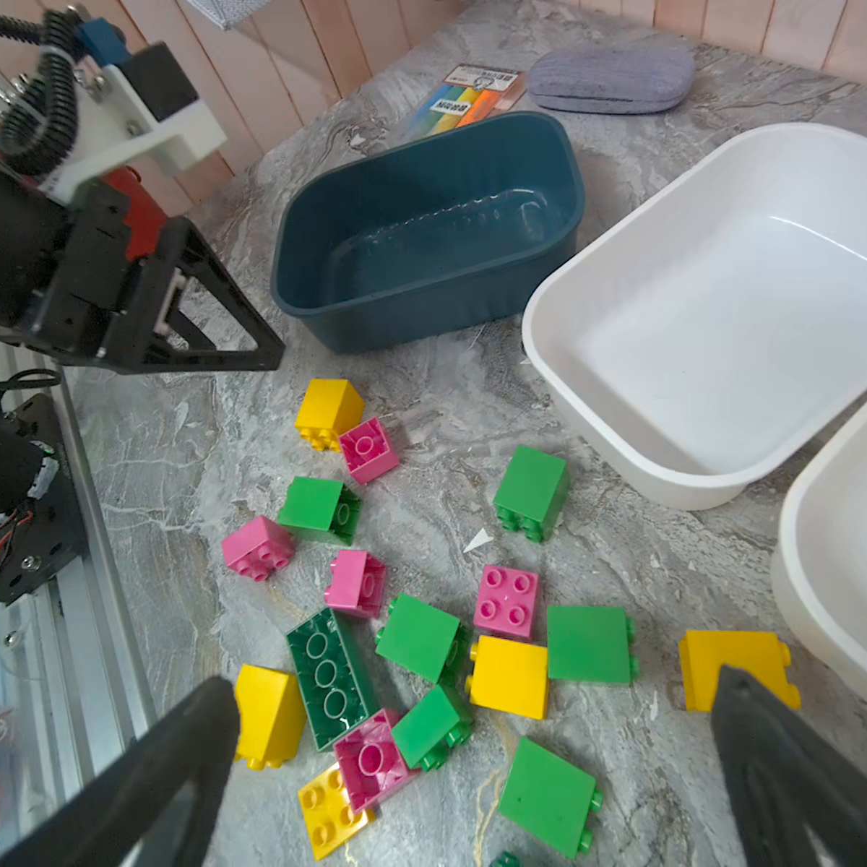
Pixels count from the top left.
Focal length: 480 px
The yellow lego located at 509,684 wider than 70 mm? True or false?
False.

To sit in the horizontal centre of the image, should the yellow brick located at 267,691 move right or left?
Right.

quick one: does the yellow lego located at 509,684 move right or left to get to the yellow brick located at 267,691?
Left.

